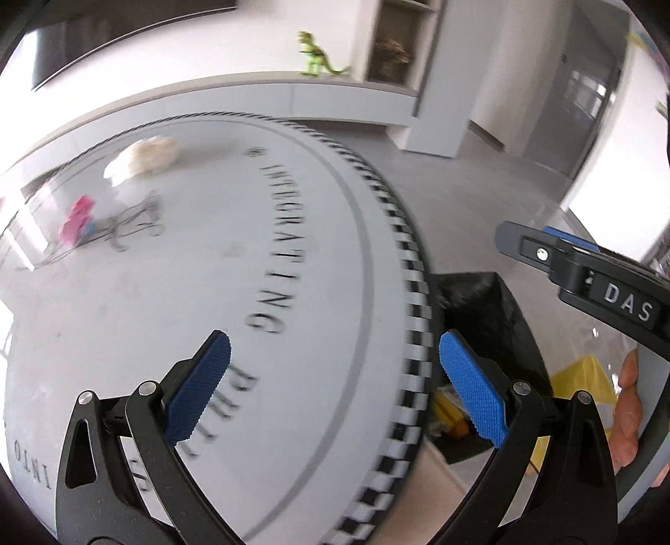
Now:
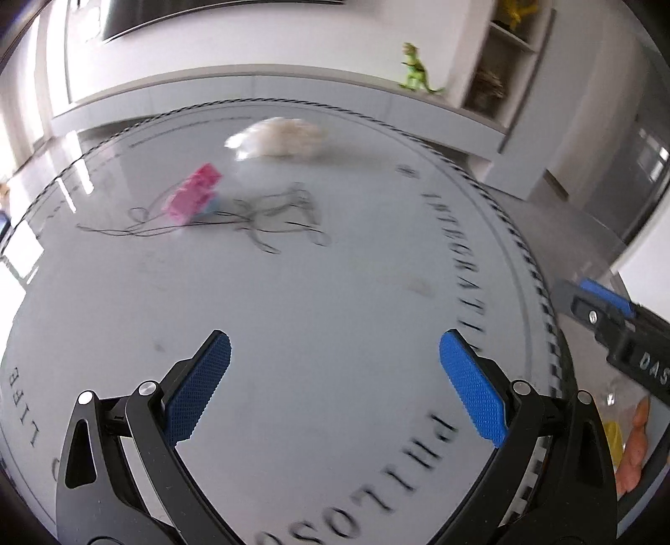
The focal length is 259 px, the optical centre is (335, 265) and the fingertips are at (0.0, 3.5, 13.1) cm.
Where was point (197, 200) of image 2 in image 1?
[78, 226]
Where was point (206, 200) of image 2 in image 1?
[85, 224]
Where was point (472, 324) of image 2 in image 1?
[284, 274]
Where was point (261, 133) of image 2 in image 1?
[126, 158]
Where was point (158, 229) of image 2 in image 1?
[60, 255]
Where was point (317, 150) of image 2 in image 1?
[170, 158]
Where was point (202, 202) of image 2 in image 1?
[82, 226]
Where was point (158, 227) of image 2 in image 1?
[60, 254]
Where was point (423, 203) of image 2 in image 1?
[260, 176]
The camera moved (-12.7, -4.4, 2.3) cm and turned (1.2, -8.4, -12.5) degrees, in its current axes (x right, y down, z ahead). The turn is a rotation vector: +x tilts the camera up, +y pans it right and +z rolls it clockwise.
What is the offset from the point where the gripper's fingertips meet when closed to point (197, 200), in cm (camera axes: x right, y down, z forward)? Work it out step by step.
Match in image 1: (78, 226)
Lens distortion: too large to triangulate
Depth ≈ 20.0 cm
Right of the camera ≈ -12.2 cm
Down from the camera ≈ -5.8 cm
Offset = (right, down, depth) − fingertips = (-12.2, -5.8, 20.0) − (0.0, 3.5, 13.1) = (-12.2, -9.3, 6.9) cm
Between the fingers? no
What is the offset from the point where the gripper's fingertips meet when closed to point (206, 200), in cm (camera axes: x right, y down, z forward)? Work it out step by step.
Match in image 1: (85, 224)
Lens distortion: too large to triangulate
Depth ≈ 20.7 cm
Right of the camera ≈ -11.5 cm
Down from the camera ≈ -5.8 cm
Offset = (right, down, depth) − fingertips = (-11.5, -5.8, 20.7) − (0.0, 3.5, 13.1) = (-11.5, -9.3, 7.6) cm
Between the fingers? no
